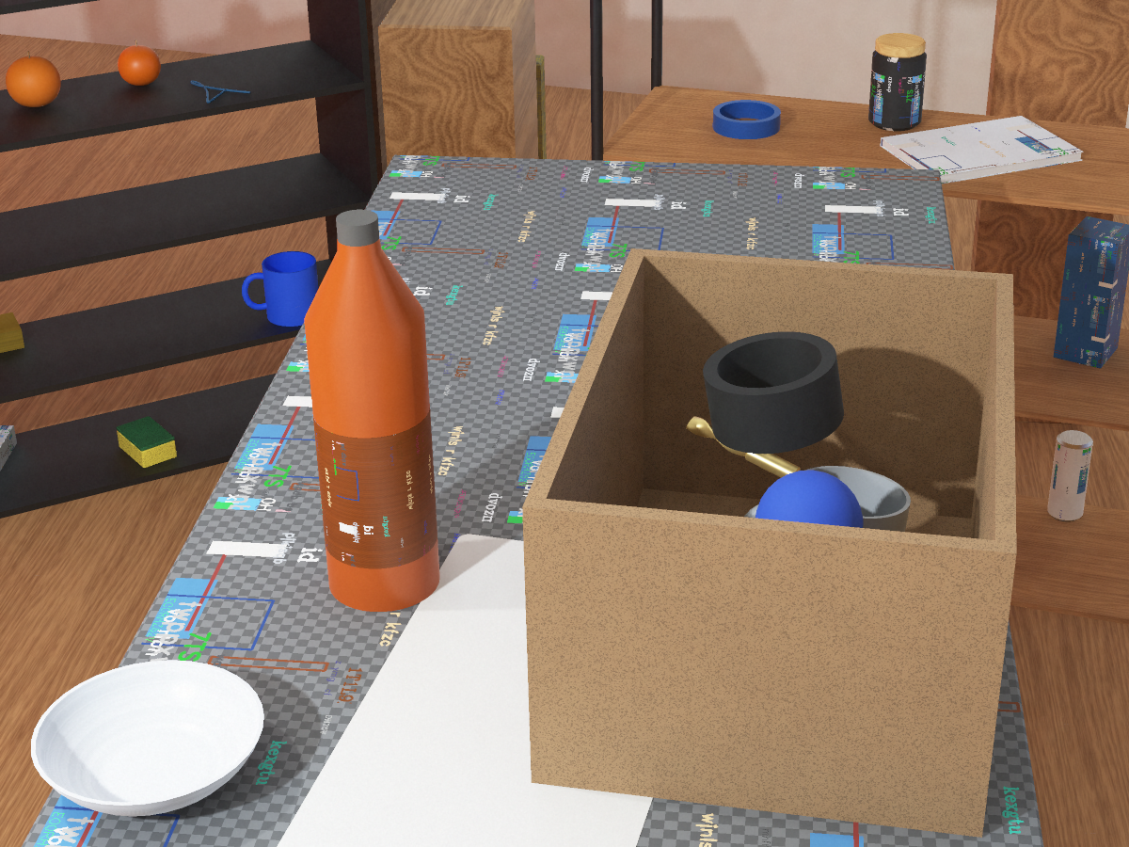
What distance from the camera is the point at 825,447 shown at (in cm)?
154.2

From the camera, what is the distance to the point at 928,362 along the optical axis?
58.50 inches

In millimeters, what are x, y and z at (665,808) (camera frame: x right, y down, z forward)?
(67, 256, 1245)

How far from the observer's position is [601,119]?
250.3 cm

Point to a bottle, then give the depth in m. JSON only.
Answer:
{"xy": [373, 425], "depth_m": 1.368}

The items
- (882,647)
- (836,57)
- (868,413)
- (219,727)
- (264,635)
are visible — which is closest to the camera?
(882,647)

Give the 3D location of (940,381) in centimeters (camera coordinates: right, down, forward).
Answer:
(30.0, -3.3, 149.2)

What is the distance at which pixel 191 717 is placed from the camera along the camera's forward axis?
132.2 cm

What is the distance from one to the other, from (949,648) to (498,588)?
1.425 feet

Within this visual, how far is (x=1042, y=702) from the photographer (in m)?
2.467

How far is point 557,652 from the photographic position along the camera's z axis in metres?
1.211

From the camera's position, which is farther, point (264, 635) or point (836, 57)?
point (836, 57)

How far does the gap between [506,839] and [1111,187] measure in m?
1.505

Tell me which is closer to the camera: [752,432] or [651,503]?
[752,432]

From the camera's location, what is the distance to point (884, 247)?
2.034 metres

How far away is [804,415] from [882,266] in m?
0.201

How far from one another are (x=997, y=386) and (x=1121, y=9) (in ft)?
5.496

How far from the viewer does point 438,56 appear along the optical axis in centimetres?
282.8
